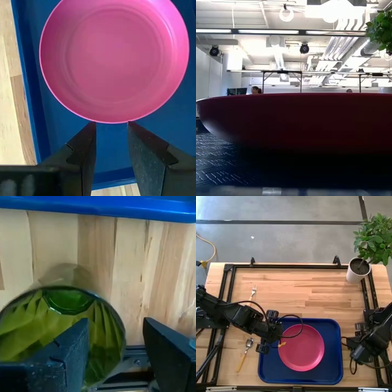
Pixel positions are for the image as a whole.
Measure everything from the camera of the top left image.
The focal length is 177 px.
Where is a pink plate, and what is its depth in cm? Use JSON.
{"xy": [113, 57], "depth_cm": 33.5}
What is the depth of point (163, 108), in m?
0.324
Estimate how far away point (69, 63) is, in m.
0.339
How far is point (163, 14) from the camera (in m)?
0.315
